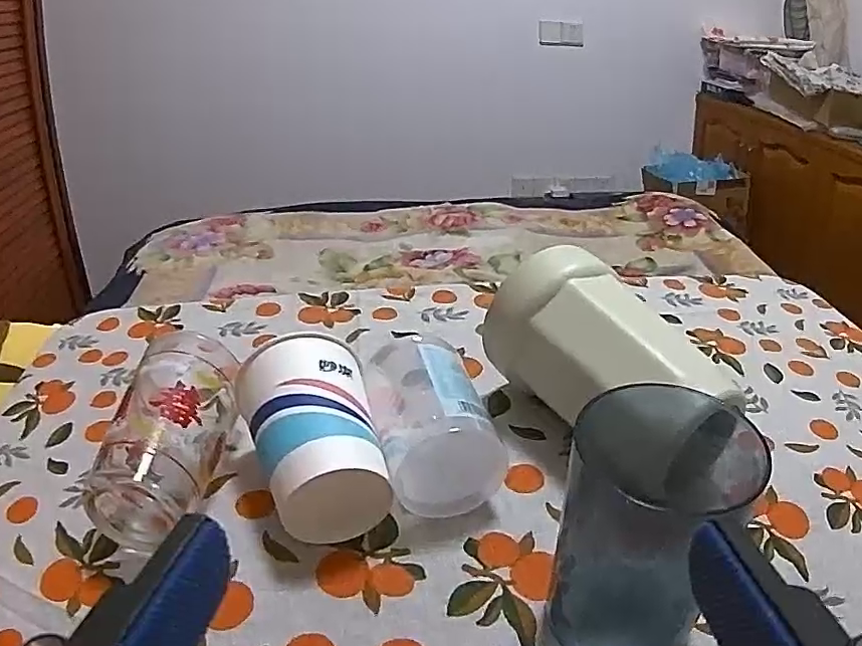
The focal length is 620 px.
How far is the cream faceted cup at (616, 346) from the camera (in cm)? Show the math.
Actual span ≈ 7.4 cm
Edges: (559, 415), (650, 307)
Span in pixels = √((650 − 559)² + (415 − 307)²) = 141 px
Distance = focal length × actual span ÷ span in pixels = 620 × 7.4 ÷ 141 = 32.5 cm
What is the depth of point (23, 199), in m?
0.95
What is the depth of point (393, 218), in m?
1.45
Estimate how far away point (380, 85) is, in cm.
204.7
